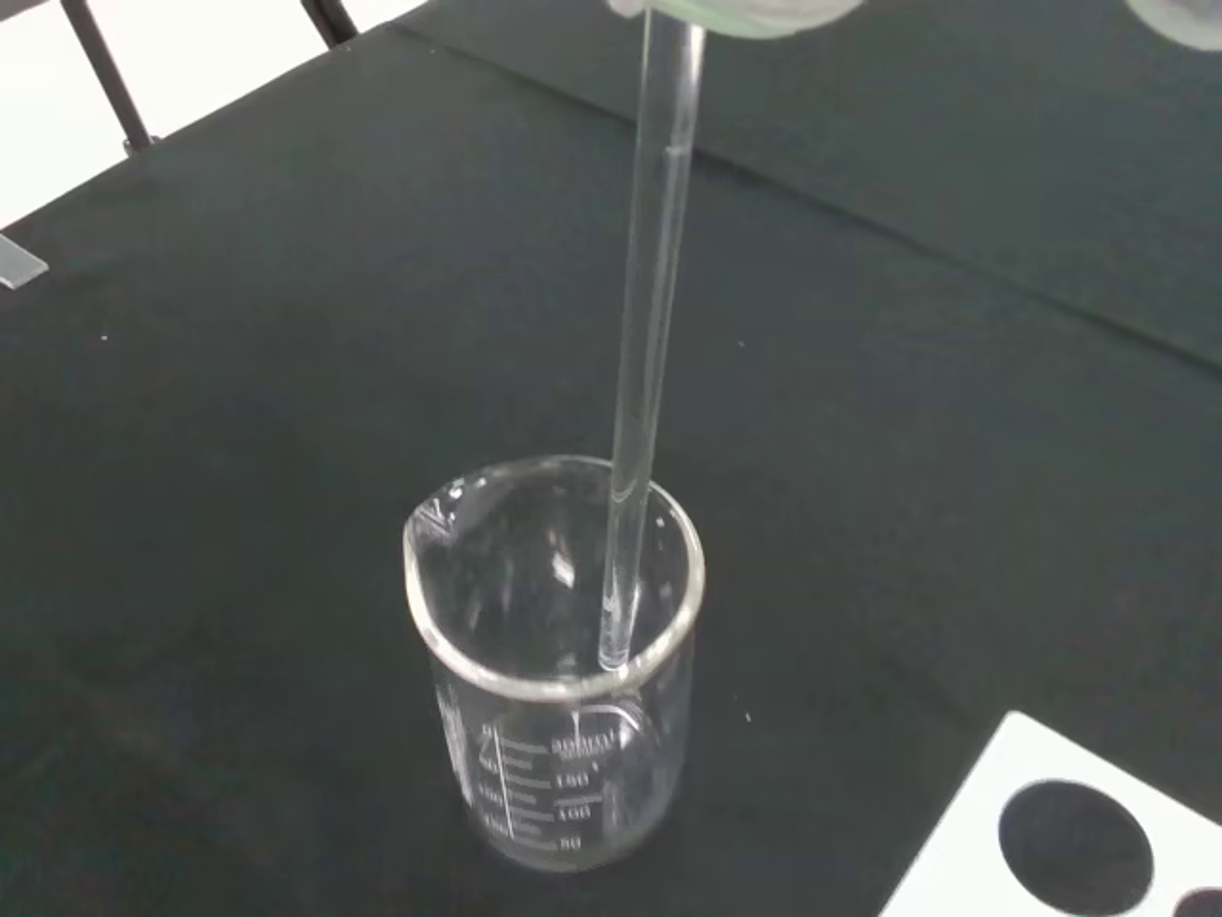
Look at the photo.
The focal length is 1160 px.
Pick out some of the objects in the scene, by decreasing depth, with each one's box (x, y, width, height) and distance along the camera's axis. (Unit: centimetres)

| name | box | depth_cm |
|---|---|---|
| clear glass beaker | [405, 457, 300, 414] | 27.3 |
| white plate with holes | [882, 713, 340, 204] | 24.0 |

